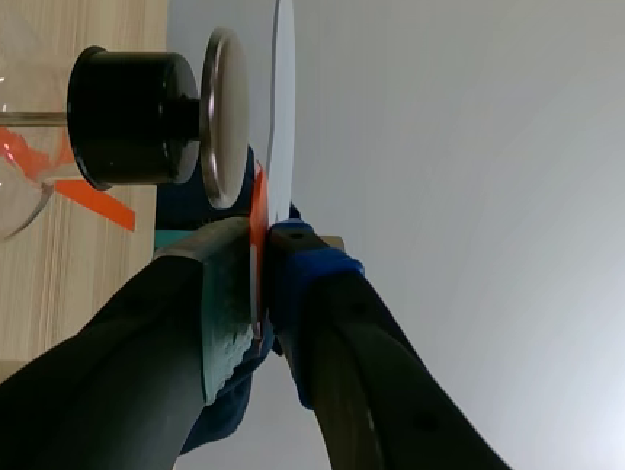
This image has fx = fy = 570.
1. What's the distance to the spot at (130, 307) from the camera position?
~3 in
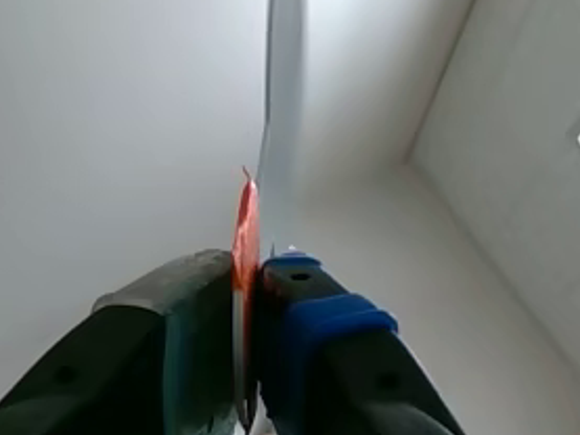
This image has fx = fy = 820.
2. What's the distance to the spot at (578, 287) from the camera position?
~97 in
